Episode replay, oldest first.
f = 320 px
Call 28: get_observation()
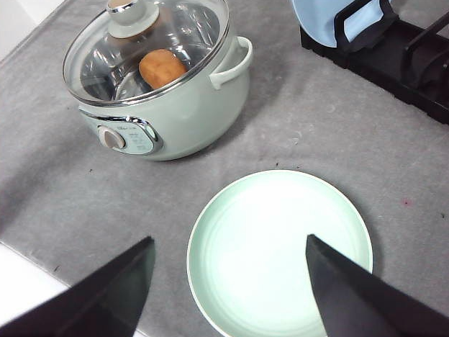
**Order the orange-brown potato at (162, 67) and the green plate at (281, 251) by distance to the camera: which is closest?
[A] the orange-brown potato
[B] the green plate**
B

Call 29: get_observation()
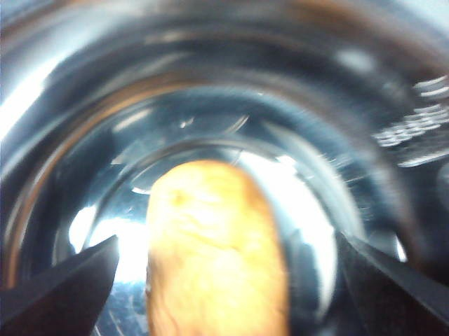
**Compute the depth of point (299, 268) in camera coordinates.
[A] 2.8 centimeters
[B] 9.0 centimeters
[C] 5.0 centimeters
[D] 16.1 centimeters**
D

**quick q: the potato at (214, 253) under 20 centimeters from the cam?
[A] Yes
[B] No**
A

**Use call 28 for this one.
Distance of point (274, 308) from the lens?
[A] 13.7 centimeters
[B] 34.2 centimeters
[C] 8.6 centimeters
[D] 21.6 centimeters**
B

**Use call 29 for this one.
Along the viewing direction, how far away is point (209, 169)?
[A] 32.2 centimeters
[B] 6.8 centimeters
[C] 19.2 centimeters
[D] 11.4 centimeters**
D

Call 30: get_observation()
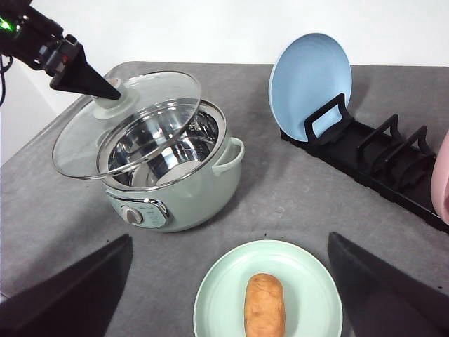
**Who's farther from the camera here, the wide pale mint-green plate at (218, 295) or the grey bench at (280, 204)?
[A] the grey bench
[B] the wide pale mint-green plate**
A

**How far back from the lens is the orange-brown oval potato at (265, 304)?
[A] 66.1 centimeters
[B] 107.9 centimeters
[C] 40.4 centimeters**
C

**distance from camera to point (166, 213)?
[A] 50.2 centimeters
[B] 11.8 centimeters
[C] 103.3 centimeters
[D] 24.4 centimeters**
A

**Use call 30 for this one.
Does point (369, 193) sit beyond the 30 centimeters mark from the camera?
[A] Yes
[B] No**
A

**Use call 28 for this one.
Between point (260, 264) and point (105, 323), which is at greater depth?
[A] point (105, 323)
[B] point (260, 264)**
B

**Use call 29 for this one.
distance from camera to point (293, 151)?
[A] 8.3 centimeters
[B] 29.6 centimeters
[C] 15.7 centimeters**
C

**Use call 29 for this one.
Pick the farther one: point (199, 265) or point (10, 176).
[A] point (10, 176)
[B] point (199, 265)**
A

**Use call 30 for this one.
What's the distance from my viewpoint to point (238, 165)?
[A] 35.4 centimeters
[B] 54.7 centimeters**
B

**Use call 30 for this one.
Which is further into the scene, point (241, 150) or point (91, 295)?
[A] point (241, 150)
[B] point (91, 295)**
A

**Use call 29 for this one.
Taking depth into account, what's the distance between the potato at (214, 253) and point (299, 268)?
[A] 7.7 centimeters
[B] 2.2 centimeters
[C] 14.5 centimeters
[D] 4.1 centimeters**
A

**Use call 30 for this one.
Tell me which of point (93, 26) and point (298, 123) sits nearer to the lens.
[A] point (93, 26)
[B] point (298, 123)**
B

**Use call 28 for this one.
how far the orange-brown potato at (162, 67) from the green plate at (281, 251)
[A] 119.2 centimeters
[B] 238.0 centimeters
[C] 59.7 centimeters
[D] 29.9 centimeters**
D

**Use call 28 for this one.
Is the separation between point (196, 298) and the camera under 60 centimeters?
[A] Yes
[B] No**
A

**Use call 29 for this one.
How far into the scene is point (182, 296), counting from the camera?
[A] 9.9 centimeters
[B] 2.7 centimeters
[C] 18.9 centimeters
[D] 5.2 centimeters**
A

